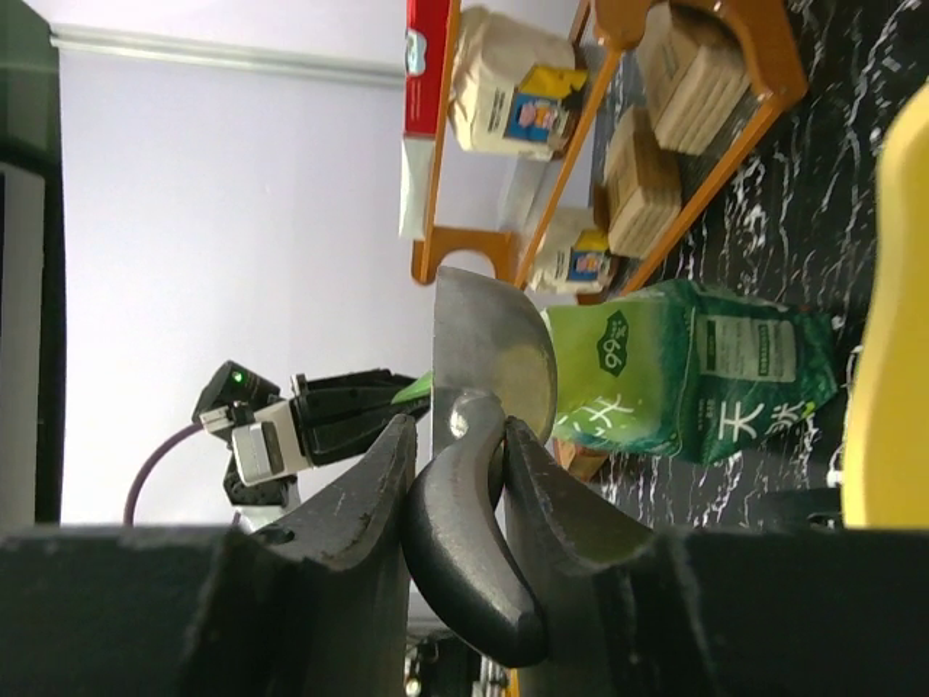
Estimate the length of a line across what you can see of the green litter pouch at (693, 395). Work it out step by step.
Real size: about 14.0 cm
Opposite edges: (684, 281), (699, 462)
Size in pixels = sqrt((699 - 684)^2 + (462 - 281)^2) = 182 px
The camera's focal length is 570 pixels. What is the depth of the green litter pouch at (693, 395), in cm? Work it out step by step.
Depth = focal length * real size / size in pixels = 570 * 14.0 / 182 = 43.8 cm
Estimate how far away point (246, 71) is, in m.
0.990
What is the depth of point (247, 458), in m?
0.432
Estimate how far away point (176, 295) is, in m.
1.011
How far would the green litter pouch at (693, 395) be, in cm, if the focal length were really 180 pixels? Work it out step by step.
Depth = focal length * real size / size in pixels = 180 * 14.0 / 182 = 13.8 cm
